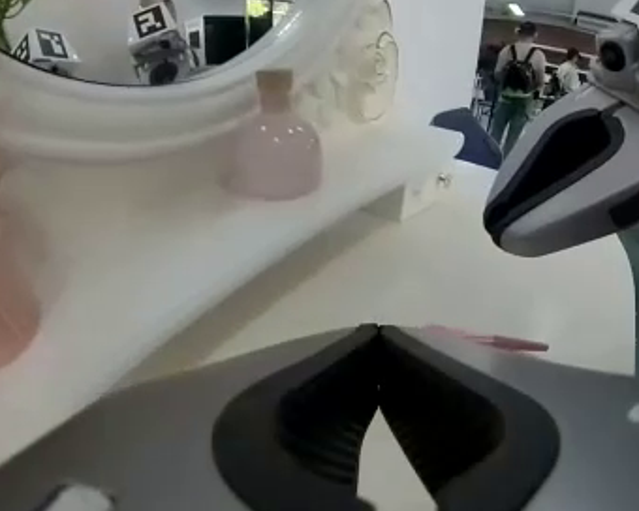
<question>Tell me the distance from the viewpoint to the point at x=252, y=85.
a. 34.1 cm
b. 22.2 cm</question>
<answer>b</answer>
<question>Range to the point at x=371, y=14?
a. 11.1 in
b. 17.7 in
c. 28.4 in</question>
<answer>a</answer>
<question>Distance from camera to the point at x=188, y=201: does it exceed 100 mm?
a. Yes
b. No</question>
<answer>a</answer>
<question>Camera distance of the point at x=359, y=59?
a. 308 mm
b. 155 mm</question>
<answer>a</answer>
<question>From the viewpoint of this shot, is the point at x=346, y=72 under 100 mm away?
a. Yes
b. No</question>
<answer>b</answer>
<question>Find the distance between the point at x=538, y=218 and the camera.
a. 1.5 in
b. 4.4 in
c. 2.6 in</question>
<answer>b</answer>
